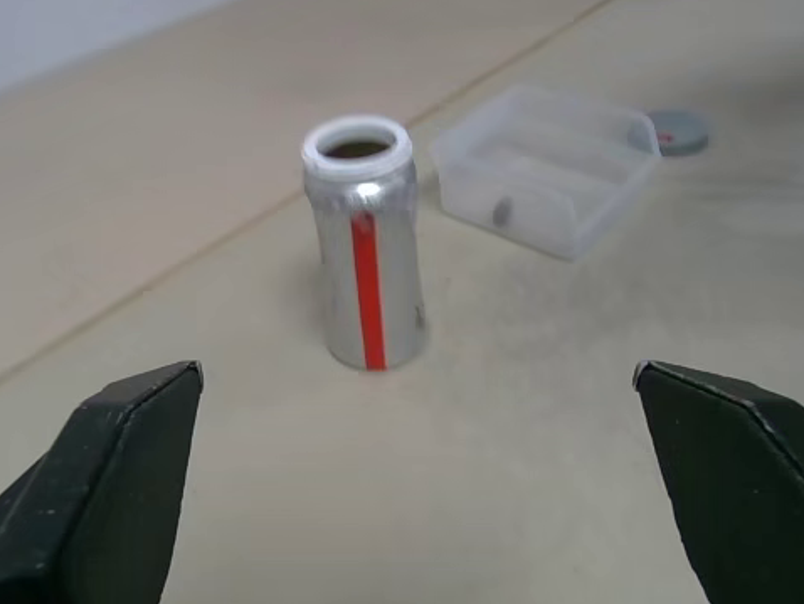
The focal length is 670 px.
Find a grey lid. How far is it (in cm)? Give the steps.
Position in the image: (678, 132)
Edges: (656, 136), (706, 127)
Span in the image = sqrt((706 - 656)**2 + (136 - 127)**2) = 51 px
Real span ~ 3.2 cm
Distance from the camera = focal length * real span / span in the image = 670 * 3.2 / 51 = 42.0 cm
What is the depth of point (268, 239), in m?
0.385
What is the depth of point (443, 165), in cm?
37.6
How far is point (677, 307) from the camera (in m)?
0.315
